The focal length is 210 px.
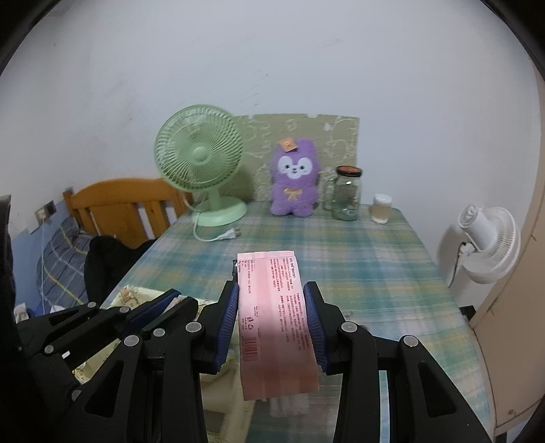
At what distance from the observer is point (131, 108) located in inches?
21.95

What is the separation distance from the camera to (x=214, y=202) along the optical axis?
60.0 cm

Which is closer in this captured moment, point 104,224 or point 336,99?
point 336,99

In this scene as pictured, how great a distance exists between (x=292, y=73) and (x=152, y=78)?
0.48m

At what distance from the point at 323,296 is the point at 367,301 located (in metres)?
0.08

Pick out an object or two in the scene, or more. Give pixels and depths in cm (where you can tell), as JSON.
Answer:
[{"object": "white fan", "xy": [487, 242]}, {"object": "pink printed packet", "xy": [276, 320], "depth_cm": 10.8}]

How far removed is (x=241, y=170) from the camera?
2.158 ft

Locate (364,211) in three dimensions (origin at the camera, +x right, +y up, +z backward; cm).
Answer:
(29.0, 7.1, -60.4)

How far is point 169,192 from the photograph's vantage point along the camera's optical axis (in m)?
0.69

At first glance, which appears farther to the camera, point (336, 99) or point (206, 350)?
point (336, 99)

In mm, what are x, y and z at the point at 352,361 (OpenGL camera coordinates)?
(28, -43, -59)

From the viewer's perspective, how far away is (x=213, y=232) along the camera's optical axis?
0.54m

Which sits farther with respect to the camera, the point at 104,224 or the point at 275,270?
the point at 104,224

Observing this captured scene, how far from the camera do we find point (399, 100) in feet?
1.46

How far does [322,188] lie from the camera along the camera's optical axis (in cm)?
64.5

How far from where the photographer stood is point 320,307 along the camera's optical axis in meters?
0.09

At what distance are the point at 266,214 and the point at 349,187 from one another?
248 millimetres

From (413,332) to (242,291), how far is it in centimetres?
30.6
